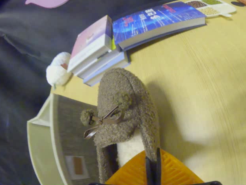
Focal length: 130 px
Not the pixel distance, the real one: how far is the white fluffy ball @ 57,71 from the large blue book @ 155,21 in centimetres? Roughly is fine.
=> Just about 44 centimetres.
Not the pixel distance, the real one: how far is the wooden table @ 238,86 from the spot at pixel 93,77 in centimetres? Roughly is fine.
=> Just about 39 centimetres.
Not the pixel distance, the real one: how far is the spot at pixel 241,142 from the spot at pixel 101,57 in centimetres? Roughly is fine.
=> Just about 40 centimetres.
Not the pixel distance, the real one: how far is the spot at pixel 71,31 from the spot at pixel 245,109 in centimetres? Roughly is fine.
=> Just about 88 centimetres.
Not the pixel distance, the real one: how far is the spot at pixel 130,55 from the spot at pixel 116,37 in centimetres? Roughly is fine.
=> Just about 8 centimetres.
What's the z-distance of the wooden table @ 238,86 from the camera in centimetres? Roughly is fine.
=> Maybe 18 centimetres.
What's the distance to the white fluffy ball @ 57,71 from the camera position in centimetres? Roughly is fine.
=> It's about 51 centimetres away.
